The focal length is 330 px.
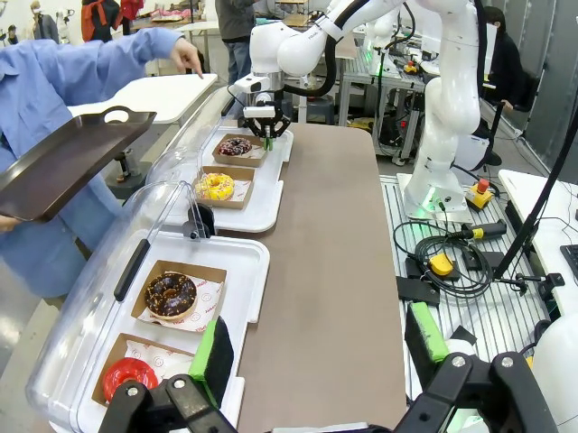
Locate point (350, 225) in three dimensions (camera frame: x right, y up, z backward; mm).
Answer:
(140, -9, -725)

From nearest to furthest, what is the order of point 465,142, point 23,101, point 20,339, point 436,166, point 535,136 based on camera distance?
point 23,101
point 436,166
point 20,339
point 465,142
point 535,136

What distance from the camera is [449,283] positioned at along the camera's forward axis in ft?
2.554

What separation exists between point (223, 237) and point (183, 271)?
0.107 metres

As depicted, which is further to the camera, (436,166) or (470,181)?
(470,181)

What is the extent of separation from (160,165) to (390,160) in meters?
2.250

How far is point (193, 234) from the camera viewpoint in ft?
2.070

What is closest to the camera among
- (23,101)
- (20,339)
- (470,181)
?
(23,101)

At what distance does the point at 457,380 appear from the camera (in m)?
0.087

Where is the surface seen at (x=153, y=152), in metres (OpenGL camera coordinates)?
(-0.921, 0.474, -2.087)

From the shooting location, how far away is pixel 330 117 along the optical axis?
250.6cm

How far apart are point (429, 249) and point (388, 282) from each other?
0.328 metres

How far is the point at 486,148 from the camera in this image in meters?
2.015

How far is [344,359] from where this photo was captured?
492mm

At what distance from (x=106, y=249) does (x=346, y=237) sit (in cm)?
47.2

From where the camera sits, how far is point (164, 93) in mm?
1358

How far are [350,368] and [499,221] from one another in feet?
2.491

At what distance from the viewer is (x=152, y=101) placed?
4.225 feet

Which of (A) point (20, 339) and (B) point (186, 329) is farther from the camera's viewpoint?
(A) point (20, 339)

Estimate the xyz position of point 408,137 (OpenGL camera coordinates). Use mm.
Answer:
(912, 634, -2318)

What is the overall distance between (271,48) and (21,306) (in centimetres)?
192.5

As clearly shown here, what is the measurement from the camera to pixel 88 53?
0.565m

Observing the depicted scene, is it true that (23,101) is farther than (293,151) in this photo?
No
